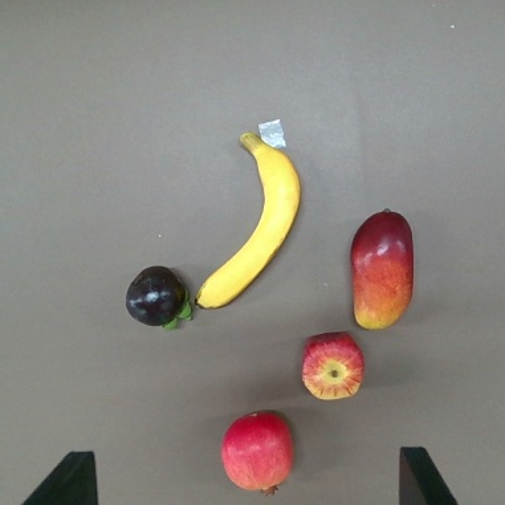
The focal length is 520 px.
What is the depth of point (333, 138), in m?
0.54
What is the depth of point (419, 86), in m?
0.53
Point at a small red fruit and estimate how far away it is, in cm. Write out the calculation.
Pixel: (257, 449)
Opposite edges: (257, 412), (257, 489)
Size in the image = 489 − 412 = 77 px
Physical size ≈ 7.7 cm
Depth = focal length × physical size ÷ size in the image = 520 × 7.7 ÷ 77 = 52.0 cm
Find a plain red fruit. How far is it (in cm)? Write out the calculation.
Pixel: (381, 248)
Opposite edges: (381, 212), (381, 328)
Size in the image = 328 − 212 = 116 px
Physical size ≈ 11.5 cm
Depth = focal length × physical size ÷ size in the image = 520 × 11.5 ÷ 116 = 51.6 cm
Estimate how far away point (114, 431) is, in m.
0.59
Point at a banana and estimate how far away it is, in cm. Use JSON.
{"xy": [231, 280], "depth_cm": 52.9}
